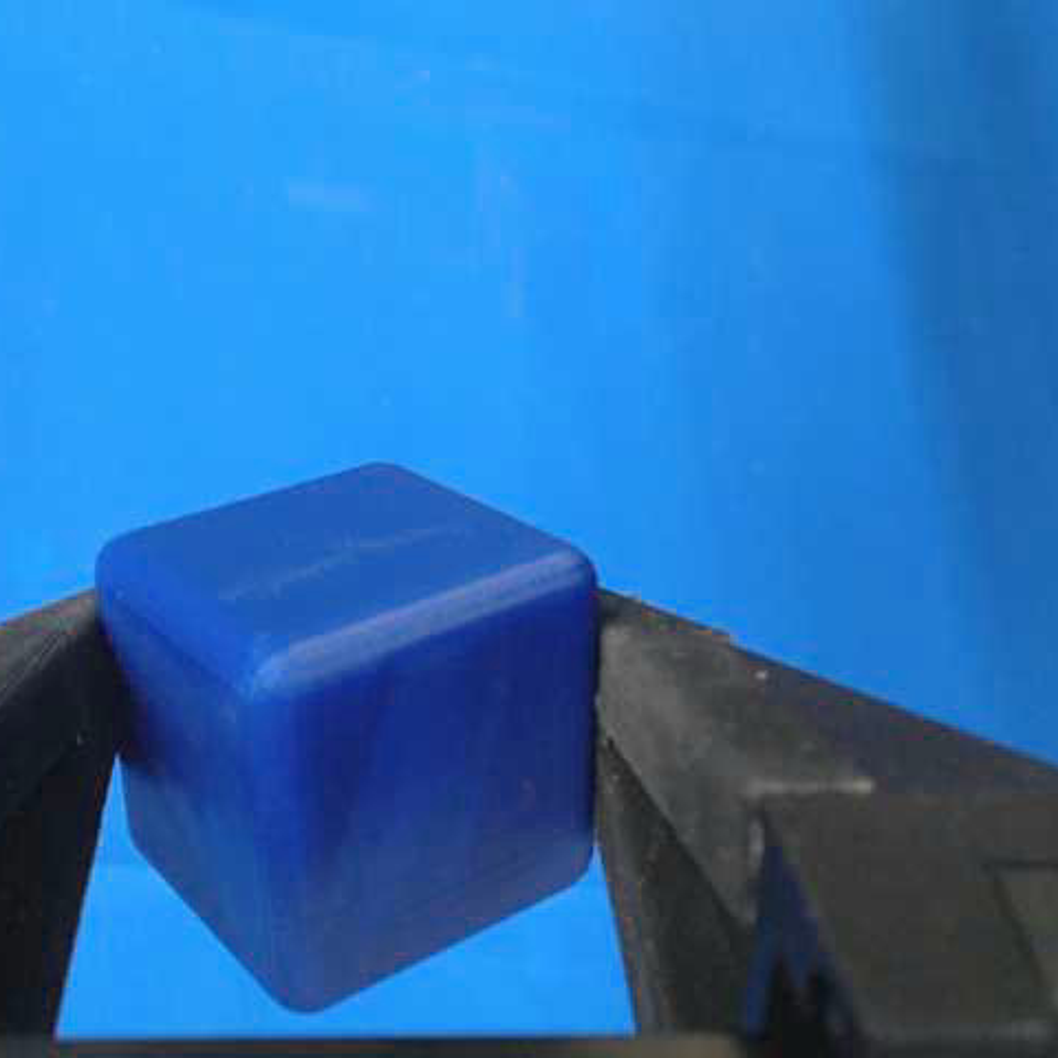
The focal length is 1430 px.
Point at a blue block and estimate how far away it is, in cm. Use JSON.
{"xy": [355, 651], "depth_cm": 12.1}
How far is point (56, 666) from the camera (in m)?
0.12
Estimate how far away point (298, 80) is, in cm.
46.7
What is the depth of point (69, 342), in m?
0.42
